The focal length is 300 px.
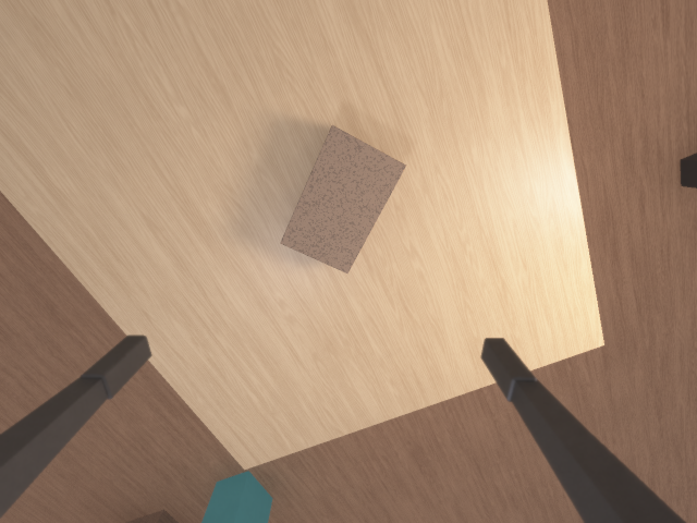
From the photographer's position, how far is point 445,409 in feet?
5.029

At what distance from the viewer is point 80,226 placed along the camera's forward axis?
41.6 centimetres

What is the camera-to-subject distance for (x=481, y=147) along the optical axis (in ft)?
1.279

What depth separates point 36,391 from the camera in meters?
1.438

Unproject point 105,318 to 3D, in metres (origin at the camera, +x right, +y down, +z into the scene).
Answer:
(-1.051, 0.247, 1.301)

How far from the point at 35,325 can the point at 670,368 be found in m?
2.939

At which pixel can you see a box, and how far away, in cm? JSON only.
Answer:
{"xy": [342, 199], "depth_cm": 36.8}

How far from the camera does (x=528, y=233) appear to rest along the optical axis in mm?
434

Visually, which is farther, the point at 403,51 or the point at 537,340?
the point at 537,340

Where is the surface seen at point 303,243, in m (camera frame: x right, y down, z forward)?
(-0.058, -0.023, 0.387)

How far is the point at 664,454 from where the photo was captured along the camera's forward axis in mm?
1693

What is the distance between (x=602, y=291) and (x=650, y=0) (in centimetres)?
102.0

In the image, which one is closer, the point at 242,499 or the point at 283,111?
the point at 283,111

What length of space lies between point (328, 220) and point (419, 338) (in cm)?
25.7

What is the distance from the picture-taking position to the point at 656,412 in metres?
1.571

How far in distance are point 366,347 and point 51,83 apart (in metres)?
0.537

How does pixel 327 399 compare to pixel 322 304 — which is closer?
pixel 322 304

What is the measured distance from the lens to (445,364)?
1.696ft
